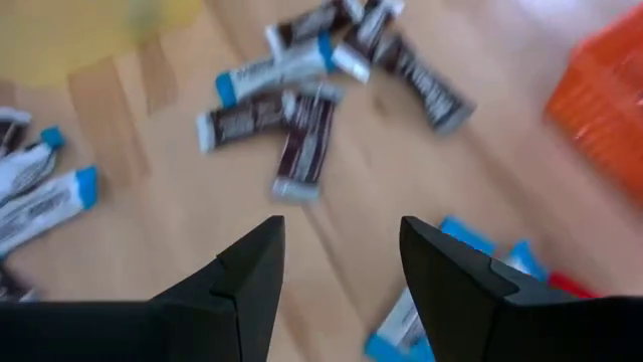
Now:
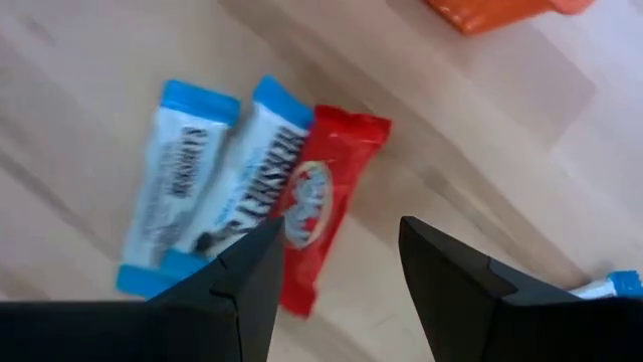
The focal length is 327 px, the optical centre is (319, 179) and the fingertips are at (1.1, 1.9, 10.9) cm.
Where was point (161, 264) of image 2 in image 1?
[410, 350]
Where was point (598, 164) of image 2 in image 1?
out of view
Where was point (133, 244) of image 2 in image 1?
[390, 325]
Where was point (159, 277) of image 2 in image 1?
[403, 357]
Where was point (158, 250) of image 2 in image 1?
[407, 337]
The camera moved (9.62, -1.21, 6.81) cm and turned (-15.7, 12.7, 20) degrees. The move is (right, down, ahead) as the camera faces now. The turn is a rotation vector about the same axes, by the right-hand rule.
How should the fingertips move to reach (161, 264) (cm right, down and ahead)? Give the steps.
In image 1: (410, 350)
Lens distortion: small
Corrected for the turn = (410, 350) rotated by (15.7, -12.7, -20) degrees = (363, 221)
Parallax in x = 363 − 161 = 202 px
Pixels from centre = 363 − 319 = 44 px
Depth = (focal length × move right − pixels from centre × move ahead) ÷ parallax = (327 × 9.62 − 44 × 6.81) ÷ 202 = (3145.74 − 299.64) ÷ 202 = 2846.1 ÷ 202 = 14.1 cm
Right of the camera = (x − centre x) × depth ÷ focal length = (161 − 319) × 14.1 ÷ 327 = -6.8 cm
Down from the camera = (y − centre y) × depth ÷ focal length = (264 − 179) × 14.1 ÷ 327 = 3.7 cm
Offset = (right, down, depth) − fingertips = (-6.8, 3.7, 14.1) − (1.1, 1.9, 10.9) = (-7.9, 1.8, 3.2) cm
If I closed now, would that point be between the fingertips? no
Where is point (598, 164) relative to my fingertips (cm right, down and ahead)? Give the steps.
In image 1: out of view, so can't triangulate
Depth ≈ 16.4 cm
Right of the camera ≈ 14.2 cm
Down from the camera ≈ -0.8 cm
Offset = (right, down, depth) − fingertips = (14.2, -0.8, 16.4) − (1.1, 1.9, 10.9) = (13.1, -2.7, 5.5) cm
If I closed now, would that point be between the fingertips? no
